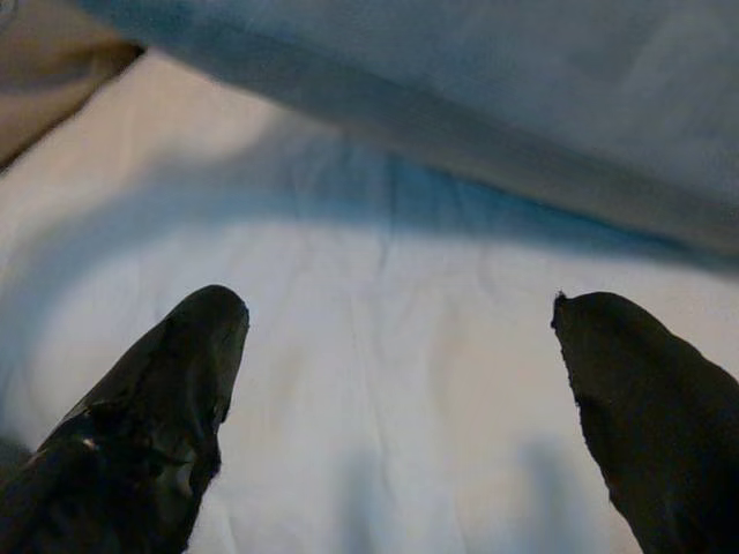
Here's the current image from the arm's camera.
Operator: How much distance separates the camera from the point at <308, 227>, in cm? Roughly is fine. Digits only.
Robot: 30
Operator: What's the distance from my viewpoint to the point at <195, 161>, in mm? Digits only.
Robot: 366
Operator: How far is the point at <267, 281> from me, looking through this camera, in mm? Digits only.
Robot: 282
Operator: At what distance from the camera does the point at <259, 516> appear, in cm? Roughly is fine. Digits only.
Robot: 22
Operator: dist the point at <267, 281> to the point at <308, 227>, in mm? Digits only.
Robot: 45
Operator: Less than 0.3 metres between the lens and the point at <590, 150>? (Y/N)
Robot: Y
